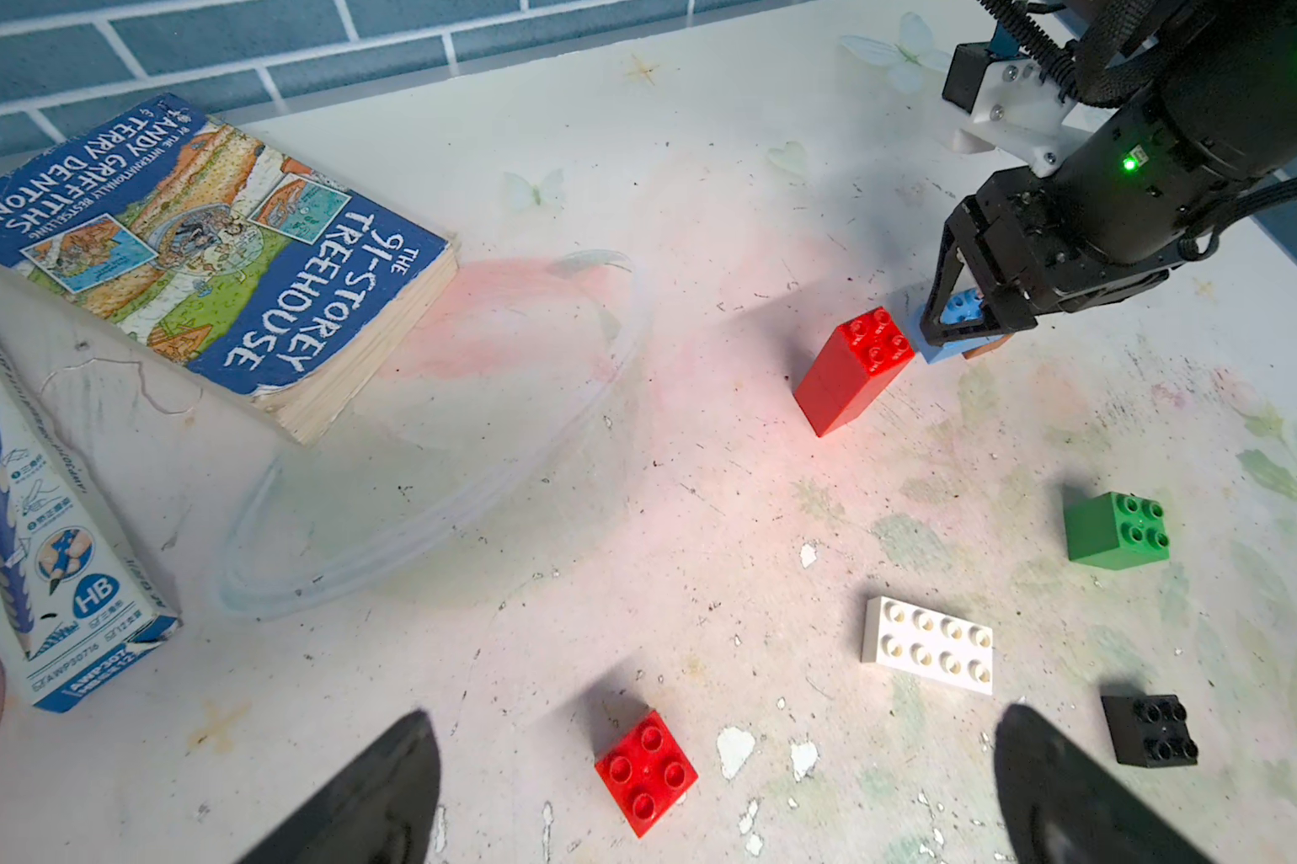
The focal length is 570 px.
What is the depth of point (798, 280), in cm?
39.4
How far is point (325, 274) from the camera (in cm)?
30.6
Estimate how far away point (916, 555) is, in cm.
33.1
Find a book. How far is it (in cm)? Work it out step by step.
Position in the image: (170, 223)
Endpoints: (133, 339), (252, 136)
Size in the image = sqrt((252 - 133)^2 + (339 - 136)^2) = 235 px
True size: about 13.2 cm
Depth = focal length * true size / size in the image = 570 * 13.2 / 235 = 32.0 cm
